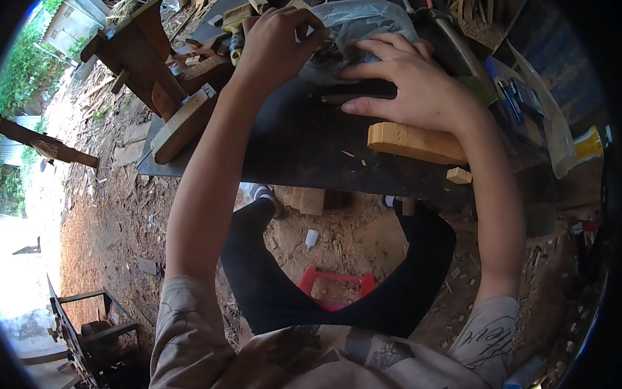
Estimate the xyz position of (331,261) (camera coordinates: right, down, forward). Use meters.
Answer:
(0.106, 0.334, 1.006)

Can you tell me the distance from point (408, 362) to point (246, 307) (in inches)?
17.28

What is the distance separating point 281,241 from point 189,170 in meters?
0.91

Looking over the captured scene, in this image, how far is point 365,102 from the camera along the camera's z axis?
0.20m

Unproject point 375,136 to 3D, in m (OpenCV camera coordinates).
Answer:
(0.066, -0.058, 0.201)

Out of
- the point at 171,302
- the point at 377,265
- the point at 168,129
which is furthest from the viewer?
the point at 377,265

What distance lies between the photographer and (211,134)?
0.20 metres

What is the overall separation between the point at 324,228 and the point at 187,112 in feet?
2.89

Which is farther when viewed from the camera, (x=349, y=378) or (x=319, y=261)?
(x=319, y=261)

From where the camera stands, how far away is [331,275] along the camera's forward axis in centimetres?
99.5

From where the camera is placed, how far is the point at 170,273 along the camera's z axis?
20.6 cm

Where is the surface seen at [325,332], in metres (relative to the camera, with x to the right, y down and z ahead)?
(0.031, 0.269, 0.347)

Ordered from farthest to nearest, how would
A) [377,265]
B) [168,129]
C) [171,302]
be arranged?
[377,265], [168,129], [171,302]

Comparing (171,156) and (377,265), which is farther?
(377,265)

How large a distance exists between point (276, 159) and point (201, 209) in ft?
0.34

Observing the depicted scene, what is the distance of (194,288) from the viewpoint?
0.642ft

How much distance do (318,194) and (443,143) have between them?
28.18 inches

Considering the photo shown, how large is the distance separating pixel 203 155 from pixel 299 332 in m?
0.35

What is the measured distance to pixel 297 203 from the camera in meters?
0.94

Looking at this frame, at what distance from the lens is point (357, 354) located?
262 mm

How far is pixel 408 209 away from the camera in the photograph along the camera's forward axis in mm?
576

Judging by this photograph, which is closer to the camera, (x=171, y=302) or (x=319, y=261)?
(x=171, y=302)

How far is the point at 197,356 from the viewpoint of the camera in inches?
5.61
